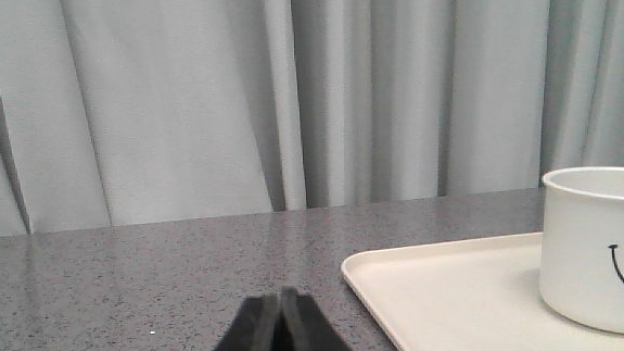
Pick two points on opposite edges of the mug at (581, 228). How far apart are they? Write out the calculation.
Physical size ≈ 10.9 cm
Opposite edges: (581, 167), (581, 324)
Apparent size = 324 − 167 = 157 px
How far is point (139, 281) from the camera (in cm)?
45.4
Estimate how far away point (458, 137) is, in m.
0.699
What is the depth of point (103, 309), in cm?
40.6
